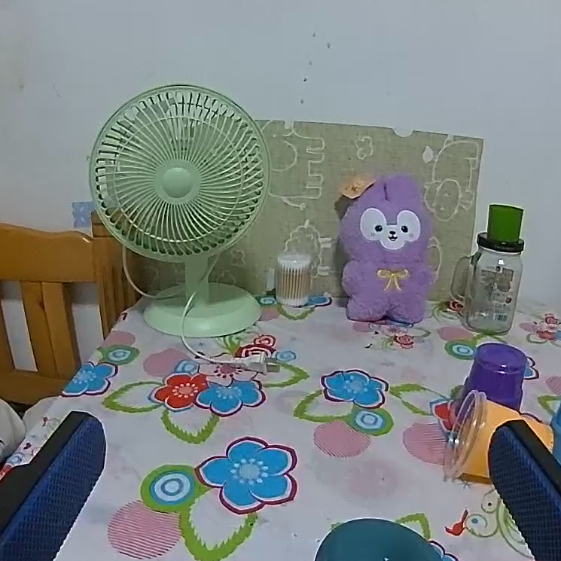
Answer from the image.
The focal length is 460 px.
Nudge the green fan a little rightward in the picture: are the purple plush toy and the green fan then further apart or closer together?
Answer: closer together
After a horizontal flip of the picture, would the purple plush toy sit further to the left or right than the green fan?
Answer: left
